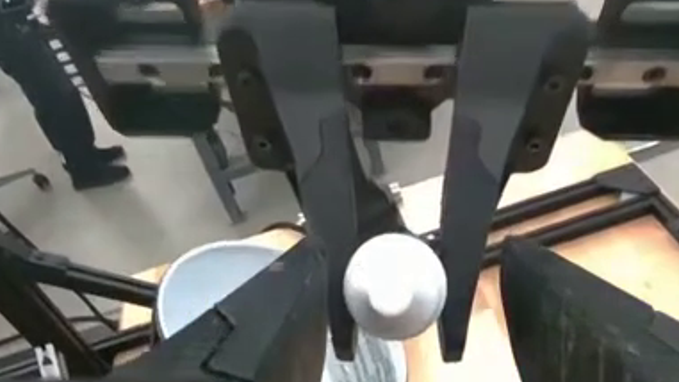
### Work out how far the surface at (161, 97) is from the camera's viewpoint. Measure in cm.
Maybe 18.5 cm.

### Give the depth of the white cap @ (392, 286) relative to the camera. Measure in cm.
The white cap @ (392, 286) sits about 10.8 cm away.

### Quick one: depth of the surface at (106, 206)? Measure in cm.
The camera is 251.3 cm from the surface at (106, 206).

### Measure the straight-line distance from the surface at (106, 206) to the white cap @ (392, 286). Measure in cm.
It's about 260.7 cm.

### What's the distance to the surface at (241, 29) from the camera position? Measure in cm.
That's 14.6 cm.

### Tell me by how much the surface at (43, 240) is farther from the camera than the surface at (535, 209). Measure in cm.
169.2 cm, approximately.

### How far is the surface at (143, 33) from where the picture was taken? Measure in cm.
Around 16.7 cm.

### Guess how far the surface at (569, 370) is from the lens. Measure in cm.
Its depth is about 7.8 cm.

